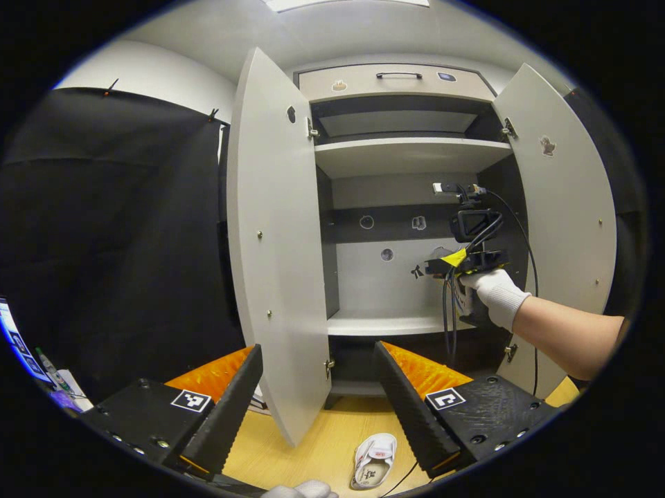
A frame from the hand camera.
Calculate the distance from the surface at (309, 297) to the cabinet at (407, 155).
Straight line: 41.1 centimeters.
Let me check the distance from the surface at (438, 286) to the surface at (427, 342).
Roughly 20.5 centimeters.
How far is the cabinet at (407, 155) from me, looking through this camera?
I'd estimate 45.2 centimeters.
What's the as-the-crow-flies distance from the surface at (283, 137) to the surface at (436, 257)?
54.7 centimeters or so.
The surface at (255, 97) and the surface at (427, 342): which one is nearer to the camera?
Closer: the surface at (255, 97)
